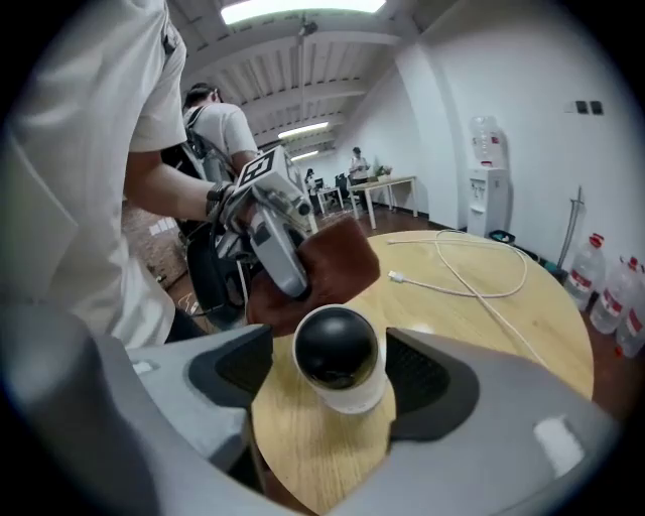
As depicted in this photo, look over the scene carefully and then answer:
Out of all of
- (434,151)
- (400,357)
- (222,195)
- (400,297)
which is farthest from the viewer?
(434,151)

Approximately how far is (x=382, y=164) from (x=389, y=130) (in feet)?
2.394

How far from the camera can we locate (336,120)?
11.244 ft

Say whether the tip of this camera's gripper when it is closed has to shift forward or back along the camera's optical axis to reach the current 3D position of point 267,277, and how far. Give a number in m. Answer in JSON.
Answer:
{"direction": "forward", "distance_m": 0.036}

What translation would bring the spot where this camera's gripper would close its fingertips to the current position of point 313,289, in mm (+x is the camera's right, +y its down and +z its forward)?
(-3, -25, 19)

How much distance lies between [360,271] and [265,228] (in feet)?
0.306

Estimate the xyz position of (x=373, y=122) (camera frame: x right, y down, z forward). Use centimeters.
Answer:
(91.9, -260.6, 234.3)

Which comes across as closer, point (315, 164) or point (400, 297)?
point (400, 297)

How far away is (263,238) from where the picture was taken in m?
0.133

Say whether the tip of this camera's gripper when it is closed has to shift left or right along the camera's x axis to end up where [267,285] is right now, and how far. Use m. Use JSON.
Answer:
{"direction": "left", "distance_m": 0.049}

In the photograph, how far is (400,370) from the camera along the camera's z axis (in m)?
0.063

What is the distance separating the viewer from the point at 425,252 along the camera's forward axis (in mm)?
325

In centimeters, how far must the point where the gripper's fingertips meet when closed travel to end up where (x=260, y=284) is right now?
7.1

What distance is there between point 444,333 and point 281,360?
23.0cm

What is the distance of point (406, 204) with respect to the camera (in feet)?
8.285

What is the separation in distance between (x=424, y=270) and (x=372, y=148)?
3.534 m

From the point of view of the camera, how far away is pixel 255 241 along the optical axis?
0.136 meters

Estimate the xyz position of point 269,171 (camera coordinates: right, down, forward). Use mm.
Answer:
(-59, -88, 143)

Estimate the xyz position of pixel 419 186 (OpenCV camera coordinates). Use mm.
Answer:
(1455, -1078, 2044)

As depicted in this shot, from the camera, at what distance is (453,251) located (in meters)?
0.293

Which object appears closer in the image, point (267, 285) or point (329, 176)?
point (267, 285)

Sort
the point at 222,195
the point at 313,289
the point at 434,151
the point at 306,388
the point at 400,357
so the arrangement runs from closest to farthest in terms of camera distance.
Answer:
the point at 400,357
the point at 313,289
the point at 306,388
the point at 222,195
the point at 434,151

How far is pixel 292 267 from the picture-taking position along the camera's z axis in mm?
121

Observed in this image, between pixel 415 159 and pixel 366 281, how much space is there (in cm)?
263.4

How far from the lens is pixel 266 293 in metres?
0.136

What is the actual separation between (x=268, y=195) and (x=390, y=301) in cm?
23.7

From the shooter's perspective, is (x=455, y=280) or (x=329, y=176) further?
(x=329, y=176)
